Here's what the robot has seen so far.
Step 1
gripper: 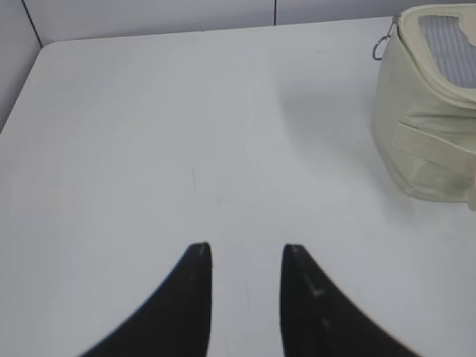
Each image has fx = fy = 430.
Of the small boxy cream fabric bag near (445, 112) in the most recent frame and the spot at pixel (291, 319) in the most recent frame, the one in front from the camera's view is the spot at pixel (291, 319) in the most recent frame.
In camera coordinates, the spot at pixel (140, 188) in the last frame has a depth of 0.483 m.
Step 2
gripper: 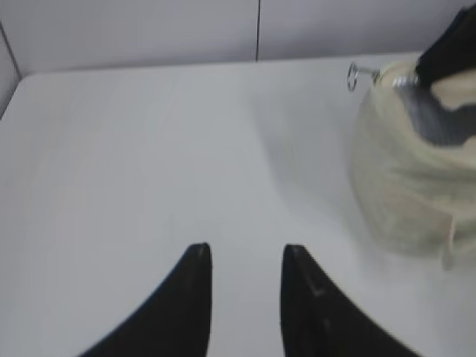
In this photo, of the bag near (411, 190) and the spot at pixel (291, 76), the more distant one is the spot at pixel (291, 76).
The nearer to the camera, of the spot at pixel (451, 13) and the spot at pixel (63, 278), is the spot at pixel (63, 278).
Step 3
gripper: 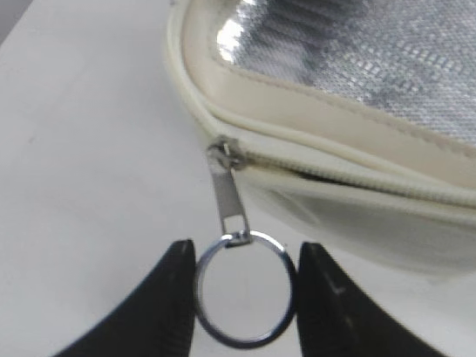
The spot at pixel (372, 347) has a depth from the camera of 0.073 m.
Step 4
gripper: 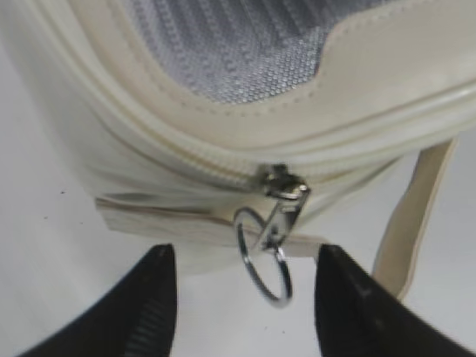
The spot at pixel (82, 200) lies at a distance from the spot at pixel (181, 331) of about 0.084 m.
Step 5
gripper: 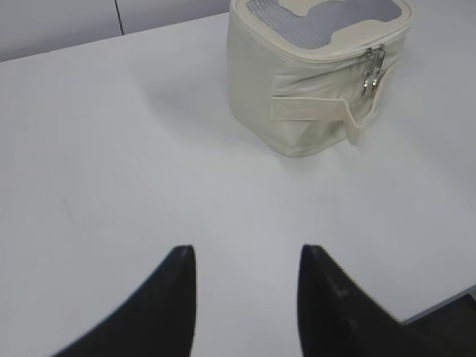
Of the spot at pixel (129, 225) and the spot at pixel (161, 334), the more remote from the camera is the spot at pixel (129, 225).
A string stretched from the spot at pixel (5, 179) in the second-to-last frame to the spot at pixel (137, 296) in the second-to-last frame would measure 0.172 m.
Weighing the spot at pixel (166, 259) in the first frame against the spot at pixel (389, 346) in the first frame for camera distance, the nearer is the spot at pixel (389, 346) in the first frame.
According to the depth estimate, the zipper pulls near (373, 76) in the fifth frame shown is 0.446 m from the camera.
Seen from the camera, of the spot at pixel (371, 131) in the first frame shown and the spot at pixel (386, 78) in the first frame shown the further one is the spot at pixel (371, 131) in the first frame shown.
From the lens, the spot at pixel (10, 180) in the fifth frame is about 0.485 m away.
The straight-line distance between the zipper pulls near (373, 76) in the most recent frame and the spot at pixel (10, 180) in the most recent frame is 0.413 m.
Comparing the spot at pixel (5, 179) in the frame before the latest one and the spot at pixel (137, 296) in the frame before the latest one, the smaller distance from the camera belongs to the spot at pixel (137, 296) in the frame before the latest one.
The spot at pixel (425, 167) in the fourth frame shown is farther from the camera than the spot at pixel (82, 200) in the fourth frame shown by 0.034 m.
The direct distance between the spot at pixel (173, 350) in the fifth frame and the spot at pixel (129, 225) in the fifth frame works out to 0.364 m.
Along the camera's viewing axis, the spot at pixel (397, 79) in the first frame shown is 0.419 m out.
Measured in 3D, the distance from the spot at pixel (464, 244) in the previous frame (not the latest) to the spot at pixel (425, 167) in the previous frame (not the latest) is 0.048 m.
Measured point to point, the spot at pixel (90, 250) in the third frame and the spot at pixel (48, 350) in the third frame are 0.063 m apart.
